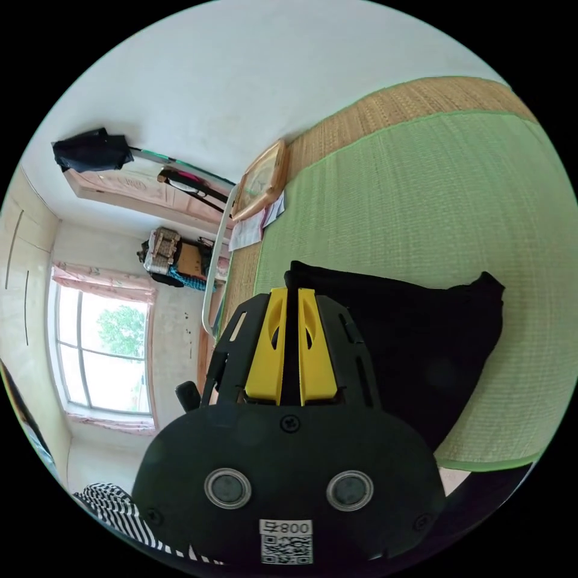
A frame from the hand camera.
1. Measure how much further back the point at 155,300 is relative to the point at 164,219. (in metres)
0.80 m
2. How far is the point at 329,202 from me, looking through this camera in metres?
0.44 m
3. Depth to the point at 400,214, please. (in metres)
0.29 m
4. i need the depth for the point at 201,245
(in metres)
2.23 m
5. From where this photo was taken, how far away is the point at 309,419 in metres?
0.05 m
6. What's the 3D distance the point at 400,214 to the point at 155,300 in metres?
3.35 m
7. Estimate how far from the lens the point at 163,214 is. (in metres)
1.54 m
